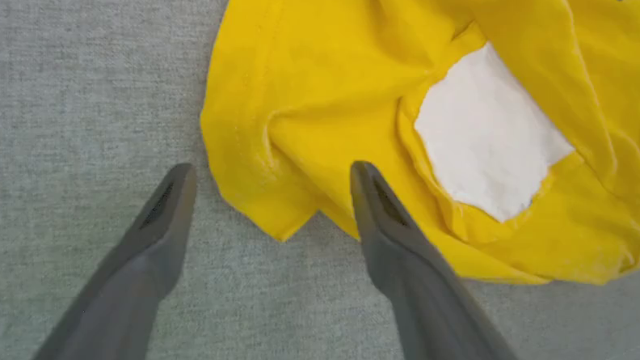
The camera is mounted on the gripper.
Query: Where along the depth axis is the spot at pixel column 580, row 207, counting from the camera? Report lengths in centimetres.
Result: 17.9 cm or so.
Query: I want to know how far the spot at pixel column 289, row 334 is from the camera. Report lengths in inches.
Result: The spot at pixel column 289, row 334 sits about 5.3 in away.
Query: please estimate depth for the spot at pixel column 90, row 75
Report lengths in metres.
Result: Somewhere near 0.107 m.
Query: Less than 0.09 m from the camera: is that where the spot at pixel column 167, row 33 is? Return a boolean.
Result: False
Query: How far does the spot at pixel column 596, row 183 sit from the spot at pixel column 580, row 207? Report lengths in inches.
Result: Around 0.5 in, point to point.
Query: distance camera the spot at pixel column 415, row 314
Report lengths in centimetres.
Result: Maybe 7.4 cm.
